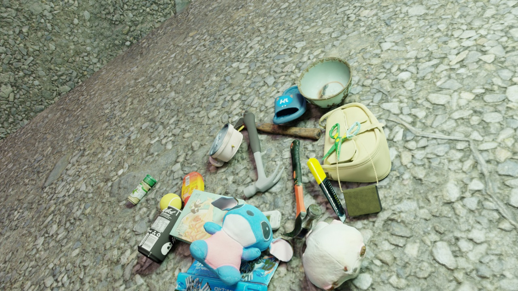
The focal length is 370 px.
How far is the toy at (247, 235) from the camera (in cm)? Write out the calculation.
Opposite edges: (213, 201), (287, 261)
Physical size ≈ 21.4 cm
Apparent size = √((287 - 213)² + (261 - 201)²) = 95 px
Distance from the camera = focal length · physical size / apparent size = 370 · 21.4 / 95 = 83.3 cm
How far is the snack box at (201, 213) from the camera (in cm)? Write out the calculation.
Opposite edges: (215, 194), (188, 243)
Physical size ≈ 14.8 cm
Apparent size = √((215 - 188)² + (243 - 194)²) = 56 px
Distance from the camera = focal length · physical size / apparent size = 370 · 14.8 / 56 = 97.8 cm
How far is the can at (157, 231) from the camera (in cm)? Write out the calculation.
Opposite edges: (178, 209), (147, 257)
Physical size ≈ 16.1 cm
Apparent size = √((178 - 147)² + (257 - 209)²) = 57 px
Distance from the camera = focal length · physical size / apparent size = 370 · 16.1 / 57 = 104.5 cm
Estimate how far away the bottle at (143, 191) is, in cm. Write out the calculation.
Opposite edges: (152, 177), (130, 202)
Physical size ≈ 11.6 cm
Apparent size = √((152 - 130)² + (202 - 177)²) = 33 px
Distance from the camera = focal length · physical size / apparent size = 370 · 11.6 / 33 = 130.1 cm
